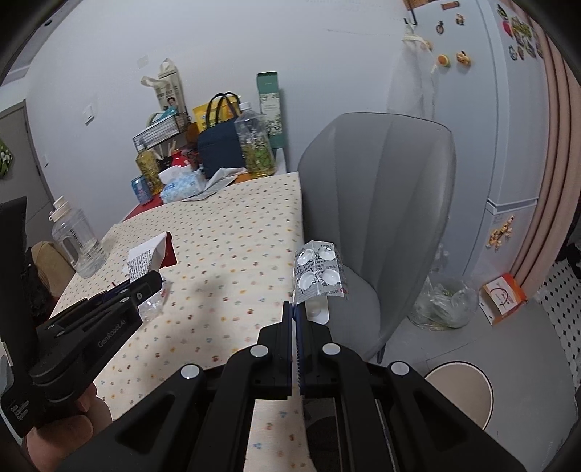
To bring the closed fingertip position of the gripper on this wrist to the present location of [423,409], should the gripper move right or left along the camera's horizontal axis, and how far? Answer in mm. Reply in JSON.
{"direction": "right", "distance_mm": 42}

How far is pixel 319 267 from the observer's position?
4.88 inches

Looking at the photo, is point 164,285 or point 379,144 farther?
point 379,144

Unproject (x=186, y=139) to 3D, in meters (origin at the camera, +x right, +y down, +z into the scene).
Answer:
(-0.474, -0.502, 0.852)

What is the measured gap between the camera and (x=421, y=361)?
0.76 meters

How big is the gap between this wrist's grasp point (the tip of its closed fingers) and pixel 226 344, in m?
0.15

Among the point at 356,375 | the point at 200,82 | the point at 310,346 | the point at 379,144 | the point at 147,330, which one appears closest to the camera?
the point at 356,375

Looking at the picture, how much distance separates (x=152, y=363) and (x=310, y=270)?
25.1 centimetres

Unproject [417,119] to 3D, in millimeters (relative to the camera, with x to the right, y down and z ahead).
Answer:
(288, -292, 381)

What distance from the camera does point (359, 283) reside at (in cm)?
63.8

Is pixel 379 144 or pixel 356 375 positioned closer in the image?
pixel 356 375

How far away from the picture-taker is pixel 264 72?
75.4cm

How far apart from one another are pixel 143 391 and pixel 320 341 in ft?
0.83

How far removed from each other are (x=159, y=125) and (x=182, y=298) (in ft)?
2.82

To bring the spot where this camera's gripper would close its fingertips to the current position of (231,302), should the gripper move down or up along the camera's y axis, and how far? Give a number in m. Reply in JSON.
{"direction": "down", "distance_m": 0.034}

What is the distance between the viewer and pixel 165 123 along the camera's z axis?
740mm

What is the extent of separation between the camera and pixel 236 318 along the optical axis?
0.853ft

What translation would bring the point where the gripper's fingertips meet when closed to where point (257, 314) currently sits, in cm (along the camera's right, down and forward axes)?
(-4.0, 4.2, 13.1)

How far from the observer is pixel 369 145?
1.661 feet

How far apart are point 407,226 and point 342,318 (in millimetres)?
290

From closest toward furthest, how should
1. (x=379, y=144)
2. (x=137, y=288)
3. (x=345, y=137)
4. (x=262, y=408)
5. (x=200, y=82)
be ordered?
(x=137, y=288) < (x=262, y=408) < (x=379, y=144) < (x=345, y=137) < (x=200, y=82)

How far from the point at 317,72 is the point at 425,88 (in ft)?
1.65

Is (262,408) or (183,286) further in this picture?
(183,286)

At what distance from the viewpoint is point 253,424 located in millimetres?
157

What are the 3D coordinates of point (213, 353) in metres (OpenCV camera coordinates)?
(-0.088, 0.120, 0.225)

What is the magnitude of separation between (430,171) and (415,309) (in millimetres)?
736

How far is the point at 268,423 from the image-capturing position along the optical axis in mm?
157
